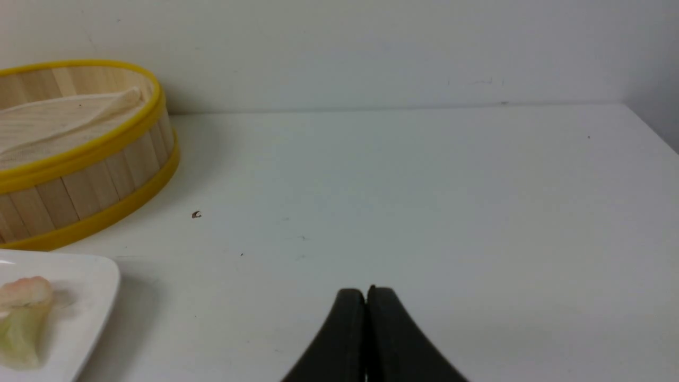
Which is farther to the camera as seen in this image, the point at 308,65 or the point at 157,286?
the point at 308,65

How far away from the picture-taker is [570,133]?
19.51 inches

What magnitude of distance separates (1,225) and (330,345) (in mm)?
369

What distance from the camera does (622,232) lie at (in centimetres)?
36.3

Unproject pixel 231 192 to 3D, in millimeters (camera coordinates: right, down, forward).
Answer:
(-108, -6, 439)

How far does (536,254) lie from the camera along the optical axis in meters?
0.35

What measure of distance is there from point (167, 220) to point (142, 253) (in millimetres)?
43

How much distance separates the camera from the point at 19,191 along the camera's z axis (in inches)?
13.68

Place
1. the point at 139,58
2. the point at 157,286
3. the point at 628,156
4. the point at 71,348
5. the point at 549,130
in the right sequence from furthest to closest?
the point at 139,58, the point at 549,130, the point at 628,156, the point at 157,286, the point at 71,348

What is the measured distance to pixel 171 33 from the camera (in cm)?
53.3

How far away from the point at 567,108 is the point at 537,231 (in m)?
0.24

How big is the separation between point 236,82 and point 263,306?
33.0cm

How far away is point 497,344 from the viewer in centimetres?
28.5

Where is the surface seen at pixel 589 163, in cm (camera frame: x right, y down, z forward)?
(22.1, -3.4, 44.7)

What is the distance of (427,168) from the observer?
0.45 m

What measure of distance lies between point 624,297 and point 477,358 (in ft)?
0.36

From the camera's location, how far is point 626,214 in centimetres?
38.0

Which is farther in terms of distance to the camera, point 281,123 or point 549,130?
point 281,123

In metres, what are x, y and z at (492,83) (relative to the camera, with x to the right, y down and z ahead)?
(0.164, -0.134, 0.554)

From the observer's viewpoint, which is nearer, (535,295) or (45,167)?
(535,295)

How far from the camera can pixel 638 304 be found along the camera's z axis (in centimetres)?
30.4

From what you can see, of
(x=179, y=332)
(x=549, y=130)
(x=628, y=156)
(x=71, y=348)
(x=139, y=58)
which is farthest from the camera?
(x=139, y=58)

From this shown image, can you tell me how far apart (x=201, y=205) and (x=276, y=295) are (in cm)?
14.0
